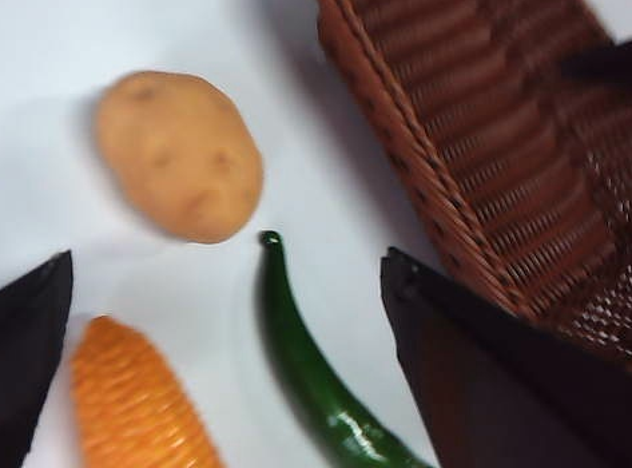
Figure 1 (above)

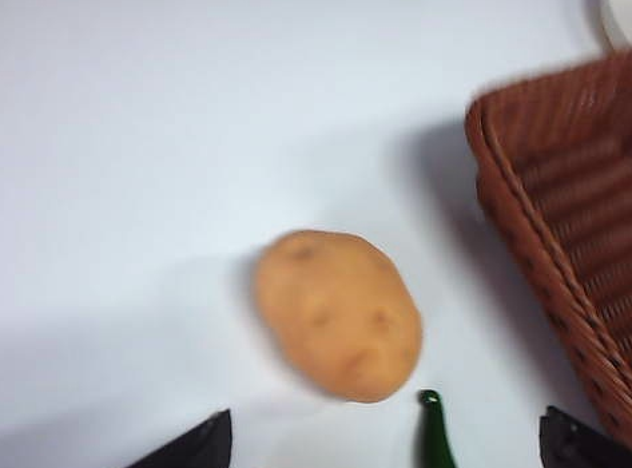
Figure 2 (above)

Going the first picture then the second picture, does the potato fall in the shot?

Yes.

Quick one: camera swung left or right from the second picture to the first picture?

Right.

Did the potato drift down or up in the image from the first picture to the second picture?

Down.

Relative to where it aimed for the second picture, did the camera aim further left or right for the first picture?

Right.

